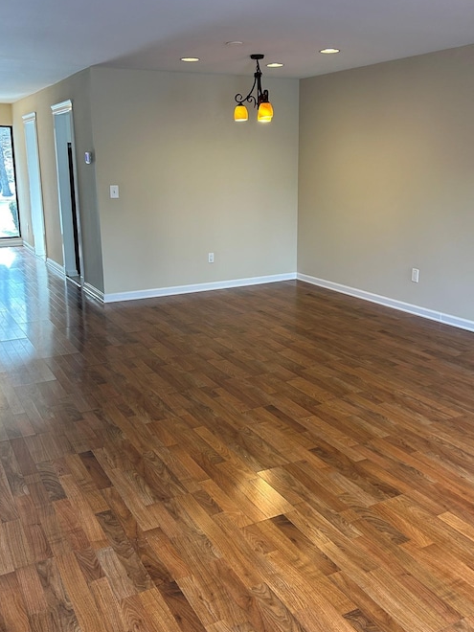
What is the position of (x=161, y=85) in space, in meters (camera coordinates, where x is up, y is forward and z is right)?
(2.45, 5.88, -0.80)

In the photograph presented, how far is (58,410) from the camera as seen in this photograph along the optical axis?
142 inches

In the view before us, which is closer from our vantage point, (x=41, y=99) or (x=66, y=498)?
(x=66, y=498)

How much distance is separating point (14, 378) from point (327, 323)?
110 inches

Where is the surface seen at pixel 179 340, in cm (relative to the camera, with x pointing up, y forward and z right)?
(-21, 490, -49)

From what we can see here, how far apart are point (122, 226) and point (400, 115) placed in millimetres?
3072

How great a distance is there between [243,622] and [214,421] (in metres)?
1.51

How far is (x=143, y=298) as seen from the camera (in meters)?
6.35

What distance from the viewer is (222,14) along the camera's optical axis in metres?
3.46

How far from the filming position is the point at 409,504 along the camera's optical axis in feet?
8.57

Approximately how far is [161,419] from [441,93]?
3.75 m

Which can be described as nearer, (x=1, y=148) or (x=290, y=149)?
(x=290, y=149)

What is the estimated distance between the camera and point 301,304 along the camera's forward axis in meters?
6.12

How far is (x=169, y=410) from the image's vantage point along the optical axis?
3574mm

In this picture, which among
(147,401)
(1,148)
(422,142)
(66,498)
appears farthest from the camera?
(1,148)

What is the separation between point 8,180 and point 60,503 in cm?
889

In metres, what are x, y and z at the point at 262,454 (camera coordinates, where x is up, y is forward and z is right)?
(-0.73, 3.06, 0.14)

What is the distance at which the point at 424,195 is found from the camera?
5261 mm

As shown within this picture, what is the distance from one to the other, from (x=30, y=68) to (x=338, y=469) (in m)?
5.07

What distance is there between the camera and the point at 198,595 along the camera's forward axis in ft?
6.91

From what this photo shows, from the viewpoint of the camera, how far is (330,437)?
10.6 ft

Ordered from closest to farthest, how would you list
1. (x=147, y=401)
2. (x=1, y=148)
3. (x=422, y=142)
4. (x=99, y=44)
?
(x=147, y=401)
(x=99, y=44)
(x=422, y=142)
(x=1, y=148)

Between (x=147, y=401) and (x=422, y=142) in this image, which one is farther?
(x=422, y=142)
